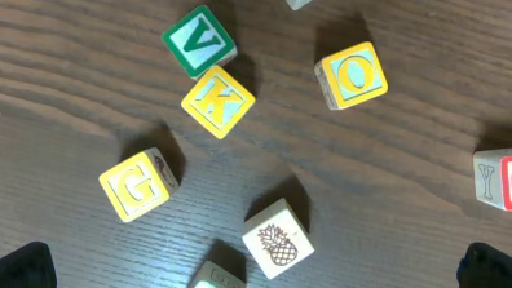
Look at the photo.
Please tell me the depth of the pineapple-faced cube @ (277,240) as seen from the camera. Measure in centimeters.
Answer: Around 22.9 centimeters.
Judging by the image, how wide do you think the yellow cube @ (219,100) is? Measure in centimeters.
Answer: 2.9 centimeters
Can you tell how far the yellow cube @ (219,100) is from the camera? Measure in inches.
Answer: Looks like 9.0 inches.
